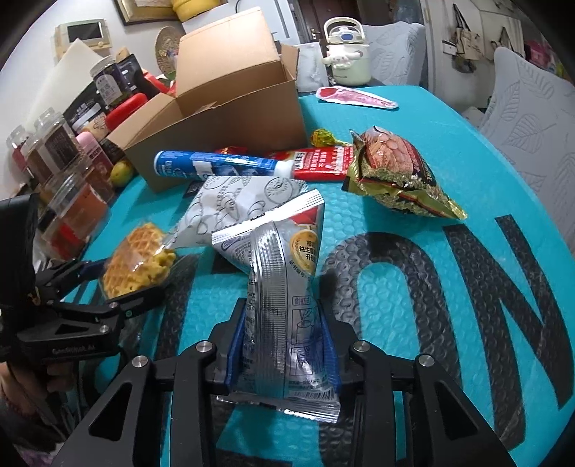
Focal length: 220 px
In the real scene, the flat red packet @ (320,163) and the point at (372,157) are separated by 0.091m, point to point.
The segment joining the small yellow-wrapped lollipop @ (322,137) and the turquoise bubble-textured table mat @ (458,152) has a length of 0.164m.
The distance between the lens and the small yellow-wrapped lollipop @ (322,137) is 0.217m.
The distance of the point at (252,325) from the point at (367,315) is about 0.068m.
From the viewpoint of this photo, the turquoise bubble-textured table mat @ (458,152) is 0.178m away.
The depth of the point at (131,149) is 0.217m.
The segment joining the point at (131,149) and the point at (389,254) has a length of 0.309m.
